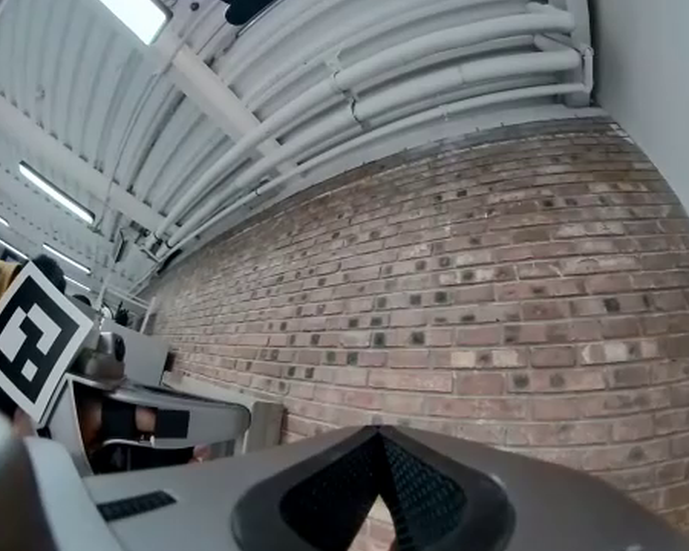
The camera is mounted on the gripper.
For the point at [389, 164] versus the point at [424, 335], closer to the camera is the point at [424, 335].
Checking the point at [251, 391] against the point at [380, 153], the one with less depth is the point at [251, 391].
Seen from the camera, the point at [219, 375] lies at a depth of 39 inches.
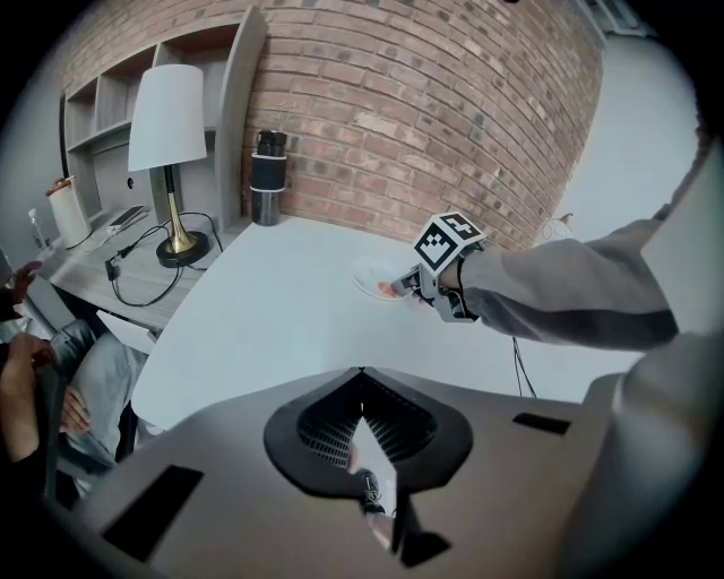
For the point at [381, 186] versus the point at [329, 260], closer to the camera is the point at [329, 260].
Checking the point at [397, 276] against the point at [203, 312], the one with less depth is the point at [203, 312].
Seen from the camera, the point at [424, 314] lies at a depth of 14 inches.
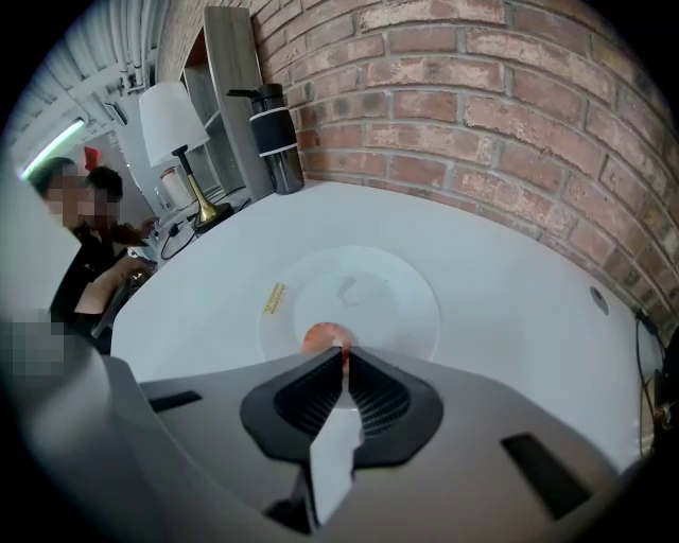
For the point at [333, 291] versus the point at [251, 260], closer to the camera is the point at [333, 291].
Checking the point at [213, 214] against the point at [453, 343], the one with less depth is the point at [453, 343].
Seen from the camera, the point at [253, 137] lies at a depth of 13 inches.
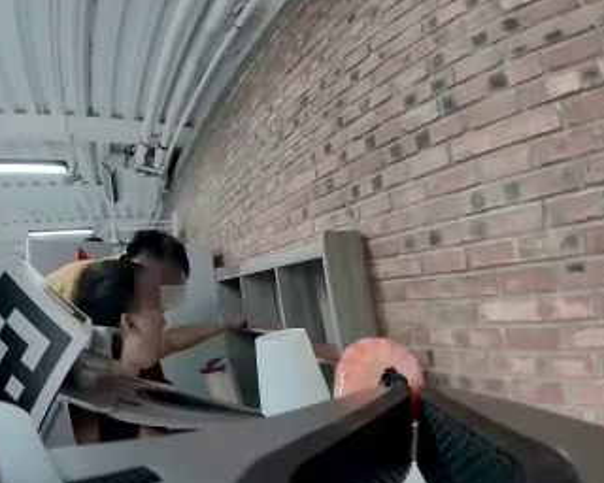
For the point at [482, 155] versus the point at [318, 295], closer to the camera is the point at [482, 155].
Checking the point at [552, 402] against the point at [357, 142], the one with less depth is the point at [552, 402].
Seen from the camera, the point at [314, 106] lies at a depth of 37 inches.
